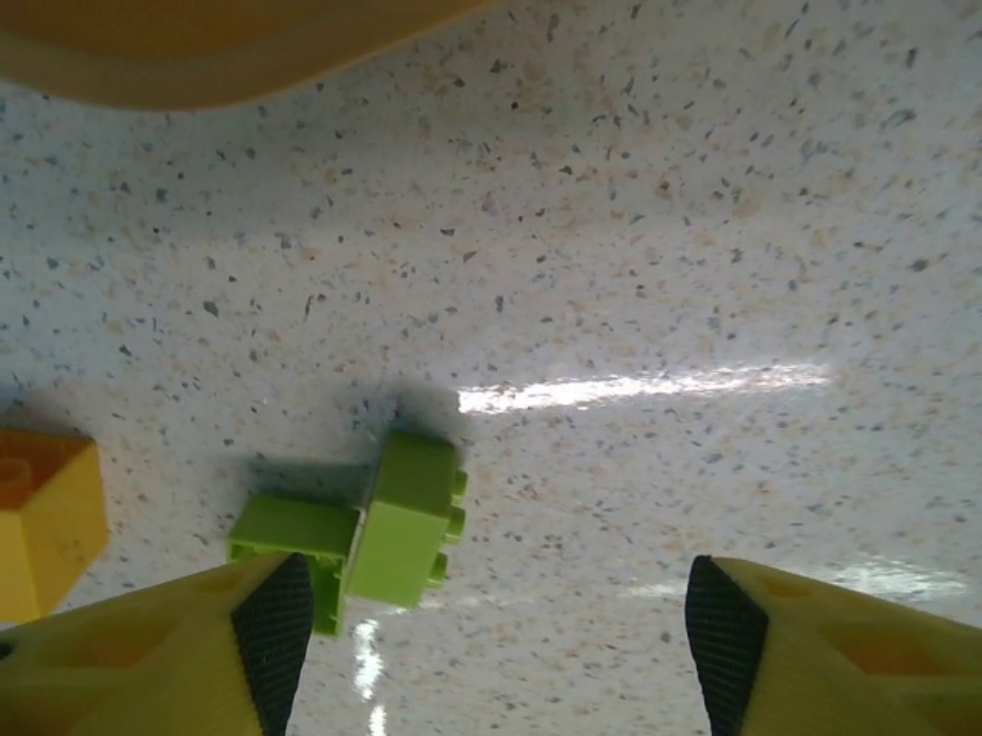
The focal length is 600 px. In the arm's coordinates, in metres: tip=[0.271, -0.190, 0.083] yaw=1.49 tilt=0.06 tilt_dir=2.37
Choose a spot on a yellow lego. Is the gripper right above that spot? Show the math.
Yellow lego: at (52, 509)
Where the gripper would land: (490, 383)
Gap right in the image ≈ -0.113 m
Gap up in the image ≈ -0.025 m
Image right, in the arm's axes = (cos(yaw), sin(yaw)) = (cos(1.49), sin(1.49)) = (0.081, 0.997)
Image up, in the arm's axes = (-sin(yaw), cos(yaw)) = (-0.997, 0.081)
Move = gap right · image right + gap up · image up = -0.113 · (0.081, 0.997) + (-0.025) · (-0.997, 0.081) = (0.016, -0.115) m
Target = tip + move = (0.271, -0.190) + (0.016, -0.115) = (0.287, -0.305) m
Length of the move = √(0.016² + (-0.115)²) = 0.116 m
Lined up (within 0.02 m)? 0.116 ≥ 0.02, so no
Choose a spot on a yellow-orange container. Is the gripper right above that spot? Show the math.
Yellow-orange container: at (148, 54)
Where the gripper would land: (490, 383)
Gap right in the image ≈ -0.042 m
Gap up in the image ≈ 0.075 m
Image right, in the arm's axes = (cos(yaw), sin(yaw)) = (cos(1.49), sin(1.49)) = (0.081, 0.997)
Image up, in the arm's axes = (-sin(yaw), cos(yaw)) = (-0.997, 0.081)
Move = gap right · image right + gap up · image up = -0.042 · (0.081, 0.997) + 0.075 · (-0.997, 0.081) = (-0.078, -0.036) m
Target = tip + move = (0.271, -0.190) + (-0.078, -0.036) = (0.193, -0.226) m
Length of the move = √((-0.078)² + (-0.036)²) = 0.086 m
Lined up (within 0.02 m)? 0.086 ≥ 0.02, so no
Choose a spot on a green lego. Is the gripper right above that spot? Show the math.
Green lego: at (415, 517)
Where the gripper would land: (490, 383)
Gap right in the image ≈ -0.018 m
Gap up in the image ≈ -0.021 m
Image right, in the arm's axes = (cos(yaw), sin(yaw)) = (cos(1.49), sin(1.49)) = (0.081, 0.997)
Image up, in the arm's axes = (-sin(yaw), cos(yaw)) = (-0.997, 0.081)
Move = gap right · image right + gap up · image up = -0.018 · (0.081, 0.997) + (-0.021) · (-0.997, 0.081) = (0.019, -0.020) m
Target = tip + move = (0.271, -0.190) + (0.019, -0.020) = (0.290, -0.210) m
Length of the move = √(0.019² + (-0.020)²) = 0.028 m
Lined up (within 0.02 m)? 0.028 ≥ 0.02, so no
